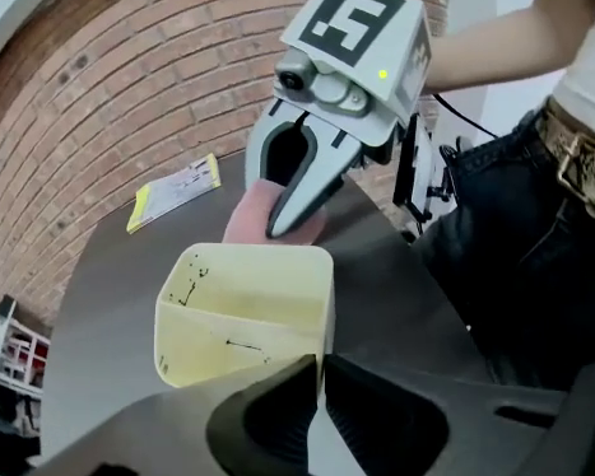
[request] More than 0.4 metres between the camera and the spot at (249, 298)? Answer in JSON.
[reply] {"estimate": false}
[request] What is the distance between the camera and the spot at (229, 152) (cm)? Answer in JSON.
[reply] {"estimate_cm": 56.4}
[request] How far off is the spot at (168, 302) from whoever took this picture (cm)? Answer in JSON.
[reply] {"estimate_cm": 13.7}
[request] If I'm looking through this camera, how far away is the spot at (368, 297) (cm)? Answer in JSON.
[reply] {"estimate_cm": 19.9}
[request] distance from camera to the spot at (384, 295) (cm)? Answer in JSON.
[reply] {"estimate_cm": 19.6}
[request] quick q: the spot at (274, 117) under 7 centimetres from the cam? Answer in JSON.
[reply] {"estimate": false}
